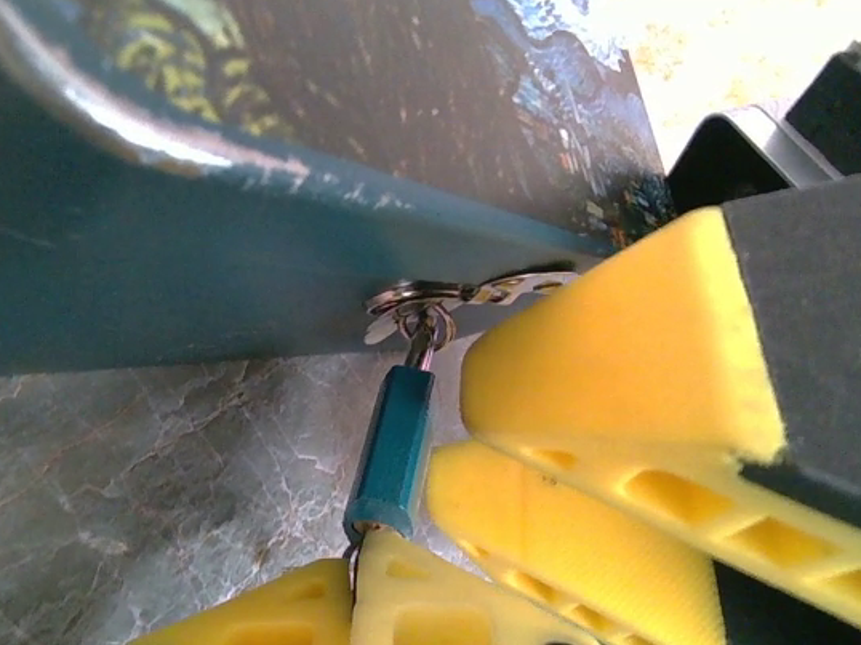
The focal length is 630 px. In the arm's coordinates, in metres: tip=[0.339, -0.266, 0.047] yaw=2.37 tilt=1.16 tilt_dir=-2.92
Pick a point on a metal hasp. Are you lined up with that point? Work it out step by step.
Metal hasp: pixel (421, 298)
Going straight down, the gripper lands at: (353, 575)
Gap right in the picture: about -0.002 m
Gap up in the picture: about 0.040 m
Picture right, in the arm's axes = (cos(yaw), sin(yaw)) = (cos(2.37), sin(2.37)) = (-0.717, 0.697)
Picture up, in the arm's axes = (-sin(yaw), cos(yaw)) = (-0.697, -0.717)
Move = gap right * picture right + gap up * picture up = -0.002 * (-0.717, 0.697) + 0.040 * (-0.697, -0.717) = (-0.026, -0.030) m
New position = tip + move = (0.339, -0.266) + (-0.026, -0.030) = (0.313, -0.296) m
Distance to move = sqrt((-0.026)^2 + (-0.030)^2) = 0.040 m
Lined up (within 0.02 m)? 0.040 >= 0.02, so no
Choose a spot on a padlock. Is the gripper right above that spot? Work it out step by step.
Padlock: pixel (389, 445)
Going straight down, the gripper lands at: (353, 575)
Gap right in the picture: about 0.000 m
Gap up in the picture: about 0.018 m
Picture right, in the arm's axes = (cos(yaw), sin(yaw)) = (cos(2.37), sin(2.37)) = (-0.717, 0.697)
Picture up, in the arm's axes = (-sin(yaw), cos(yaw)) = (-0.697, -0.717)
Move = gap right * picture right + gap up * picture up = 0.000 * (-0.717, 0.697) + 0.018 * (-0.697, -0.717) = (-0.013, -0.013) m
New position = tip + move = (0.339, -0.266) + (-0.013, -0.013) = (0.326, -0.279) m
Distance to move = sqrt((-0.013)^2 + (-0.013)^2) = 0.018 m
Lined up (within 0.02 m)? 0.018 < 0.02, so yes
